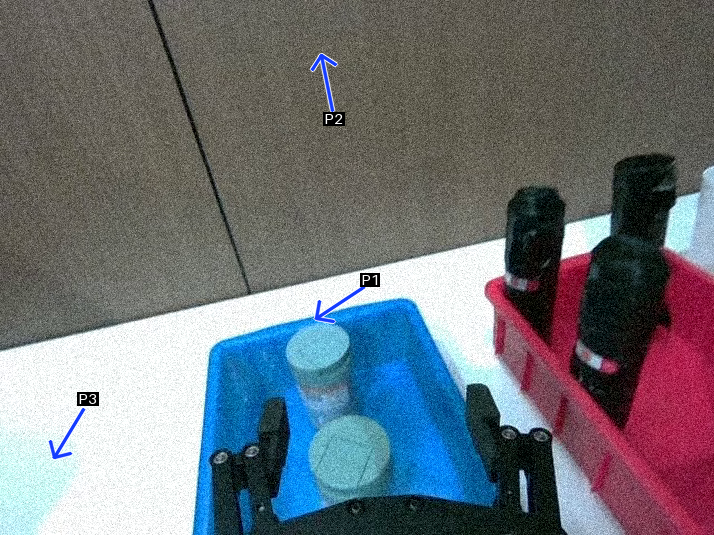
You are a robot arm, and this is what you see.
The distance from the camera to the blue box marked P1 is 0.377 metres.
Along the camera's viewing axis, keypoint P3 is 0.370 metres out.
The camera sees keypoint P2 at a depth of 0.416 metres.
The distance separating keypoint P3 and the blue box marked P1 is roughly 0.252 metres.
